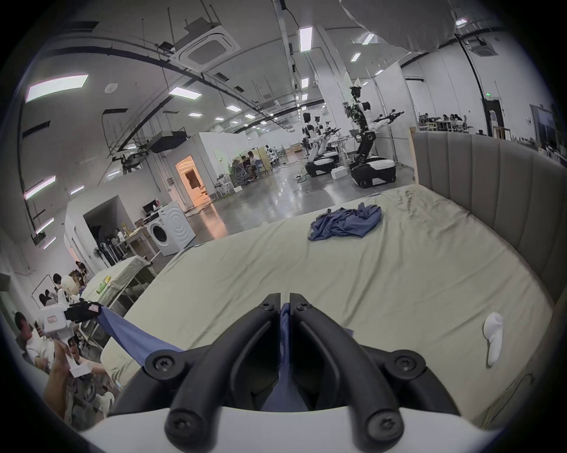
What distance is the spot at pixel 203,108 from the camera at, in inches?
228.8 inches
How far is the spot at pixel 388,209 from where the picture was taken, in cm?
74.8 centimetres
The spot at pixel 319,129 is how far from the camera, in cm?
387.0 centimetres
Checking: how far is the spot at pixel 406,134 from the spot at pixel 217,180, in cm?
675.3 centimetres
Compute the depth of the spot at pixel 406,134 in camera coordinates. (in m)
1.936 metres
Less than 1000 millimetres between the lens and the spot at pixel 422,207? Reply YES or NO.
YES
